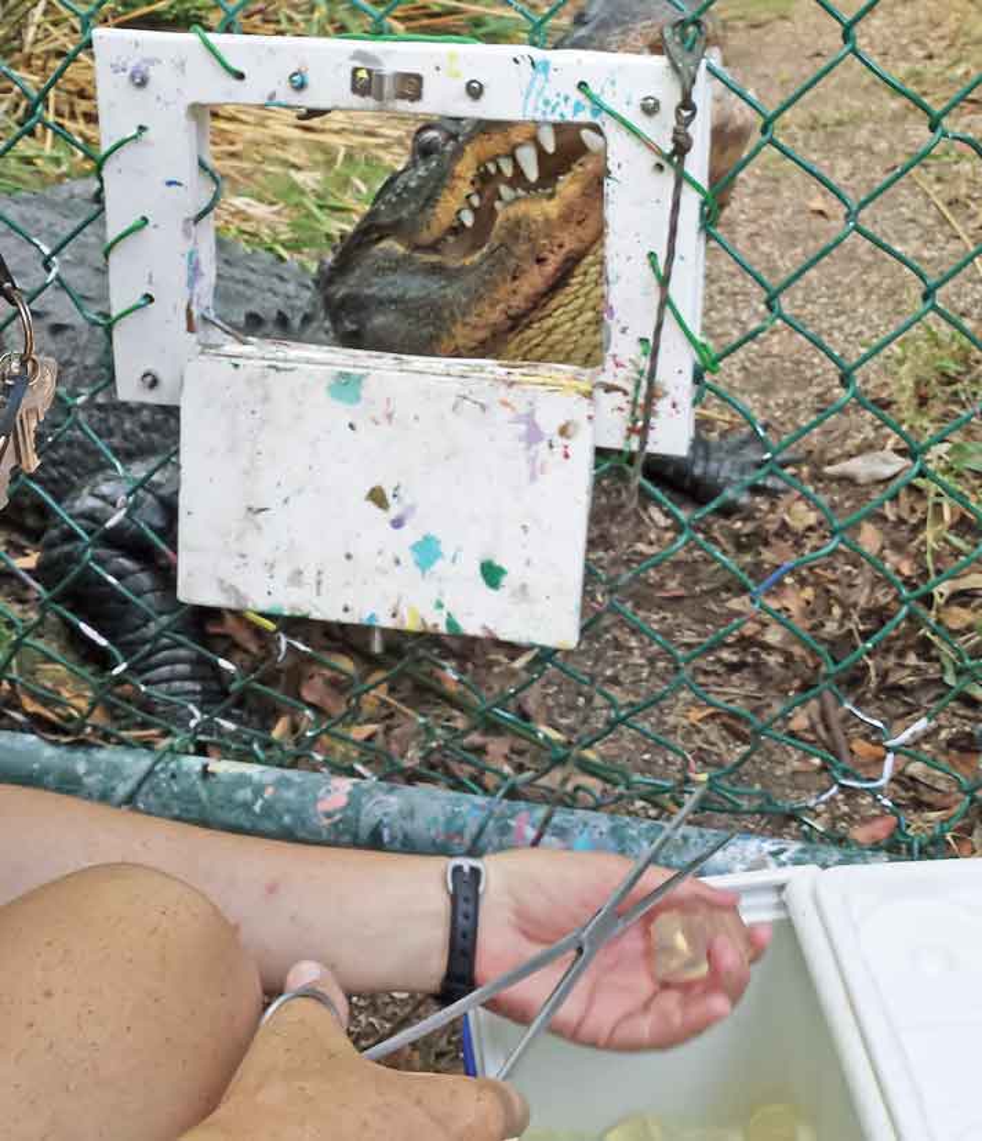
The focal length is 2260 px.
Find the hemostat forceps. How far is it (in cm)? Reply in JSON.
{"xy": [563, 947], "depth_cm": 88.5}
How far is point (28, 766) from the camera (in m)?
1.083
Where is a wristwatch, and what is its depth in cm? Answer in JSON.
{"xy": [462, 926], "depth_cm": 95.5}
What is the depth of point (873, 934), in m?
0.915
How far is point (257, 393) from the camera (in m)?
0.956
